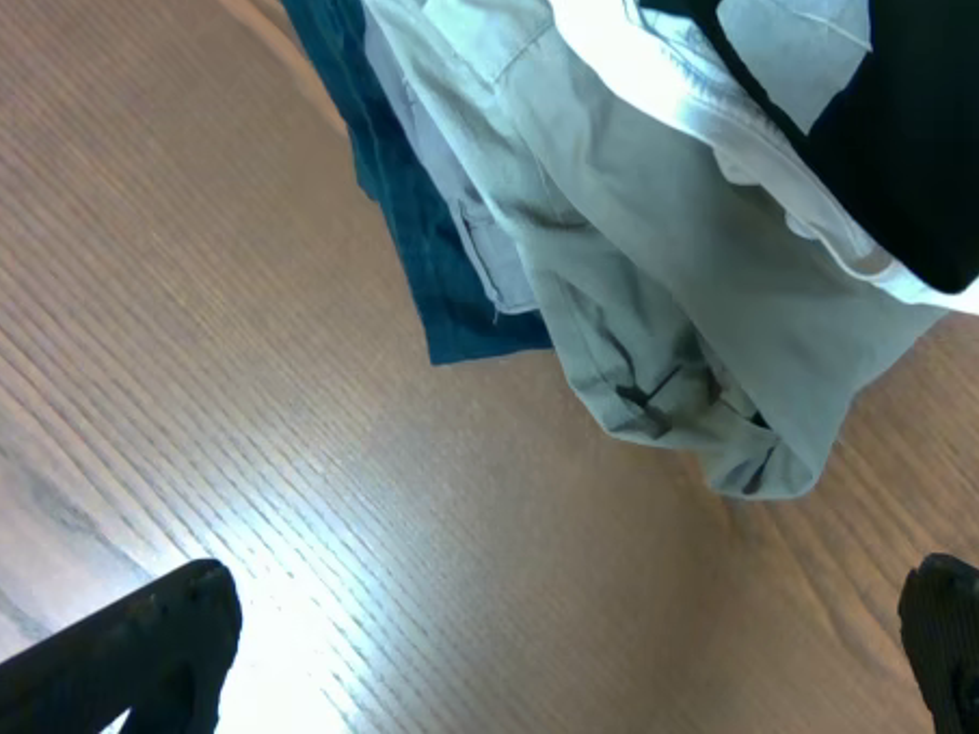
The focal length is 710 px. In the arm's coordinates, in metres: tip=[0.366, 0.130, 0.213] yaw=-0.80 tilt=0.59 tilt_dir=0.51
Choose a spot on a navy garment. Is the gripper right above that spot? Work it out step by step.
Navy garment: at (470, 333)
Where the gripper would land: (485, 475)
Error right in the image ≈ -0.008 m
Error up in the image ≈ 0.062 m
Image right, in the arm's axes = (cos(yaw), sin(yaw)) = (cos(-0.80), sin(-0.80)) = (0.697, -0.717)
Image up, in the arm's axes = (-sin(yaw), cos(yaw)) = (0.717, 0.697)
Move = error right × image right + error up × image up = -0.008 × (0.697, -0.717) + 0.062 × (0.717, 0.697) = (0.039, 0.049) m
Target = tip + move = (0.366, 0.130) + (0.039, 0.049) = (0.405, 0.179) m
Distance to move = √(0.039² + 0.049²) = 0.063 m
Lined up (within 0.02 m)? 0.063 ≥ 0.02, so no
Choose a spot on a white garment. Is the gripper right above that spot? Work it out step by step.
White garment: at (647, 52)
Where the gripper would land: (485, 475)
Error right in the image ≈ 0.045 m
Error up in the image ≈ 0.146 m
Image right, in the arm's axes = (cos(yaw), sin(yaw)) = (cos(-0.80), sin(-0.80)) = (0.697, -0.717)
Image up, in the arm's axes = (-sin(yaw), cos(yaw)) = (0.717, 0.697)
Move = error right × image right + error up × image up = 0.045 × (0.697, -0.717) + 0.146 × (0.717, 0.697) = (0.136, 0.069) m
Target = tip + move = (0.366, 0.130) + (0.136, 0.069) = (0.502, 0.199) m
Distance to move = √(0.136² + 0.069²) = 0.153 m
Lined up (within 0.02 m)? 0.153 ≥ 0.02, so no
